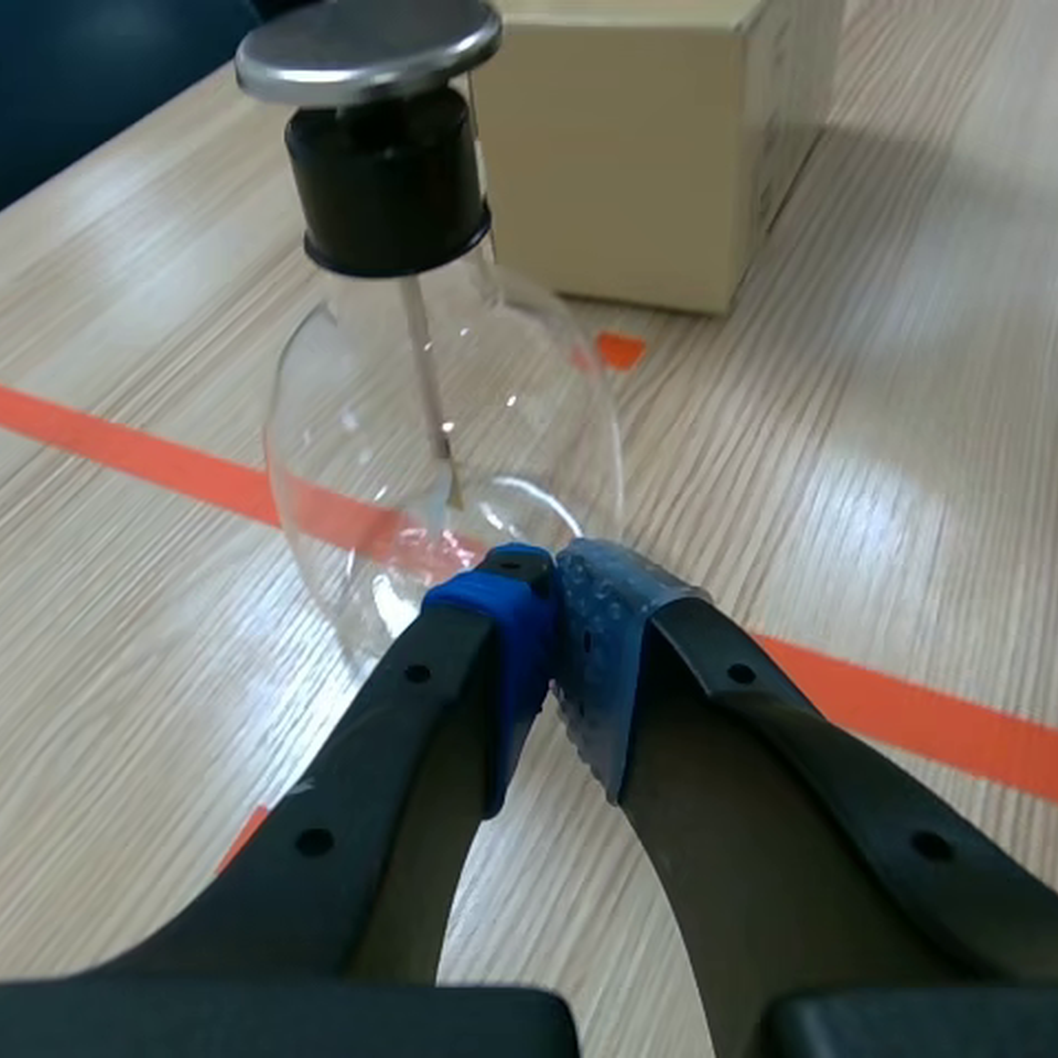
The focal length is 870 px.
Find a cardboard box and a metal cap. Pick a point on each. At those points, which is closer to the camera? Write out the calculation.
Cardboard box: at (646, 126), depth: about 28.7 cm
Metal cap: at (333, 54), depth: about 14.9 cm
Comparison: 14.9 < 28.7
Closer to the camera: metal cap
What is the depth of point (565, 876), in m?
0.206
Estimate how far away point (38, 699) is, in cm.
26.4
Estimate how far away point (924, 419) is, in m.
0.286
